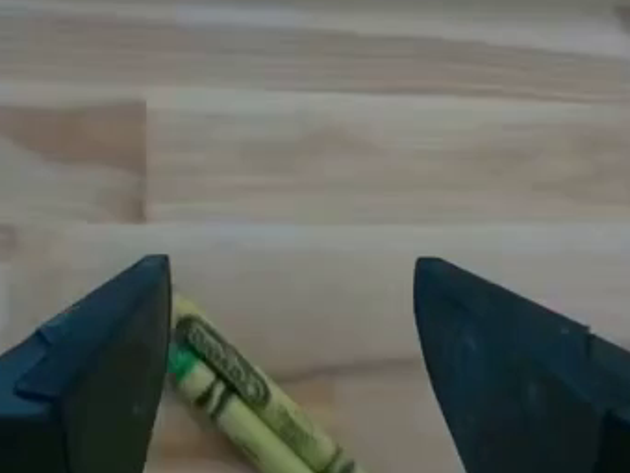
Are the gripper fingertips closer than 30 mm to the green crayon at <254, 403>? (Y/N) N
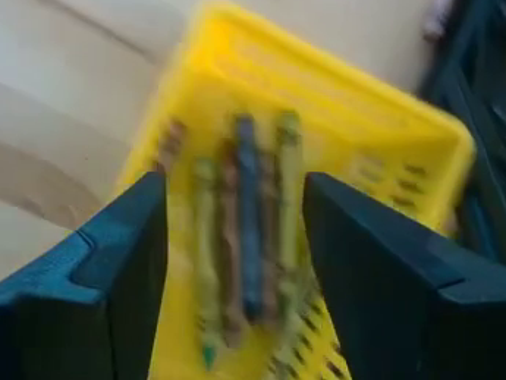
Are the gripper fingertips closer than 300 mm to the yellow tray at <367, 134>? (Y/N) Y
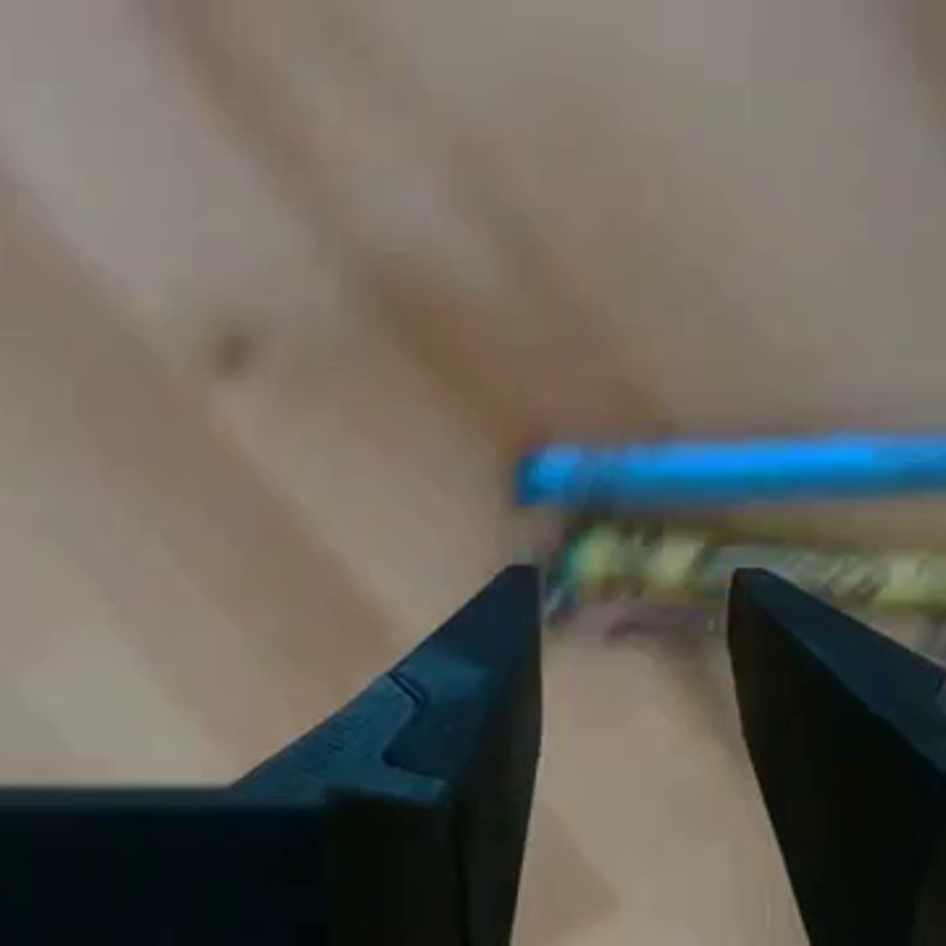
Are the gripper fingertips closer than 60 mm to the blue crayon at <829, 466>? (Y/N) Y
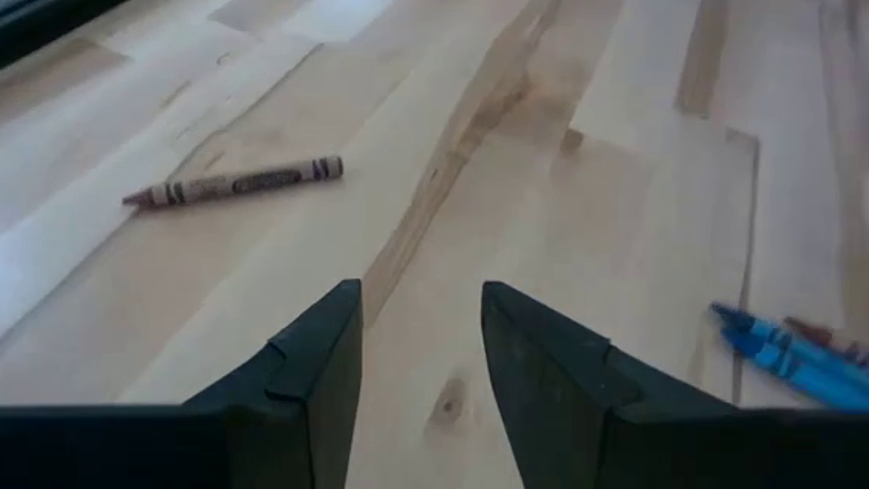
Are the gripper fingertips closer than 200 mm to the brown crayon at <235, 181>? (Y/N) Y
